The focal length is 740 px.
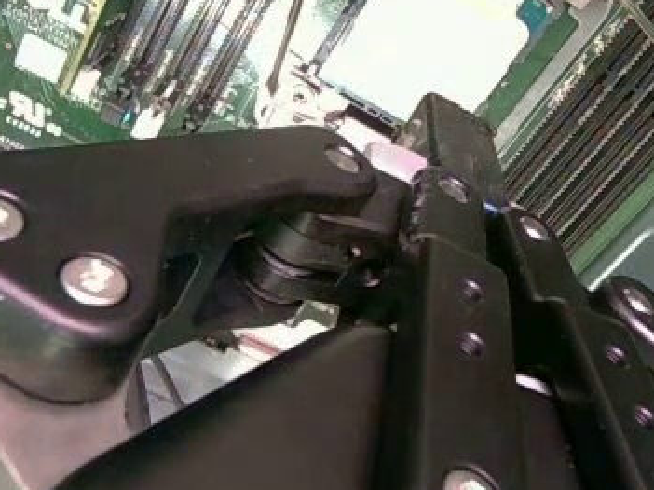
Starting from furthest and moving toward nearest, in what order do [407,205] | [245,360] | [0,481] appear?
1. [245,360]
2. [407,205]
3. [0,481]

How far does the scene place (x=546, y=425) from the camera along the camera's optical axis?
8.8 cm

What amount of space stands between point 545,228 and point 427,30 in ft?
0.300

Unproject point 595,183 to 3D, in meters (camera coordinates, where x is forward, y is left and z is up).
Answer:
(0.229, -0.086, 0.020)

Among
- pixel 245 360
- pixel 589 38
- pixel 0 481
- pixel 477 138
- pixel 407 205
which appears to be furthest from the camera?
pixel 245 360

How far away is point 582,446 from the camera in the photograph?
0.274 feet

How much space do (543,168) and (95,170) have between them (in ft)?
0.573

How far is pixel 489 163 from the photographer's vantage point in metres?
0.146

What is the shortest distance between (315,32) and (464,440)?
6.37 inches

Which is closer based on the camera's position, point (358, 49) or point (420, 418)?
point (420, 418)

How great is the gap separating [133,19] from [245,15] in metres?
0.032

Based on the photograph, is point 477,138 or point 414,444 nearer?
point 414,444

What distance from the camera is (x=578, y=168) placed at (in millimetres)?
229

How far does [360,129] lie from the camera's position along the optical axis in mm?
223

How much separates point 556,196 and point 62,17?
162 mm

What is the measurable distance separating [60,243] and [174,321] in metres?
0.029

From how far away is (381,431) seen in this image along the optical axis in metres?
0.075

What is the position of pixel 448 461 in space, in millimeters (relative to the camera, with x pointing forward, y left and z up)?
(66, -11, -19)

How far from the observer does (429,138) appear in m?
0.144

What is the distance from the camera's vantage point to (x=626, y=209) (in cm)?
23.5

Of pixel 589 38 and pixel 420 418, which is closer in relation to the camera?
pixel 420 418

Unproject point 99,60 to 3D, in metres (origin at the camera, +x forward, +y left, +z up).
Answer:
(0.211, 0.064, 0.052)

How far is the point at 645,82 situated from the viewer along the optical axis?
0.678ft
